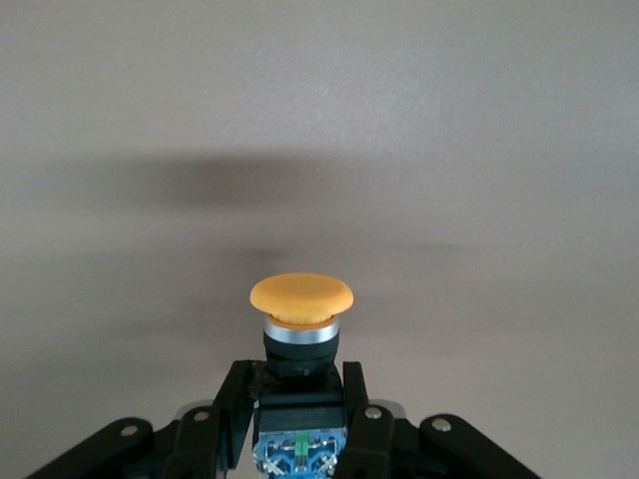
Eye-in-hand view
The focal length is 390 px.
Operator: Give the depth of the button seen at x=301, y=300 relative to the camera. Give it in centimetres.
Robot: approximately 14 cm
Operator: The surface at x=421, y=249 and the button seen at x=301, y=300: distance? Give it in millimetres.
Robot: approximately 118 mm
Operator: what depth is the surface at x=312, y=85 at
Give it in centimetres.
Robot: approximately 21 cm
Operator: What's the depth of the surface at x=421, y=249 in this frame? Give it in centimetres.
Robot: approximately 23 cm
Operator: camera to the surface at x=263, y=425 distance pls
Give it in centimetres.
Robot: approximately 14 cm
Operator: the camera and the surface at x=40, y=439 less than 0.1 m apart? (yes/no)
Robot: no
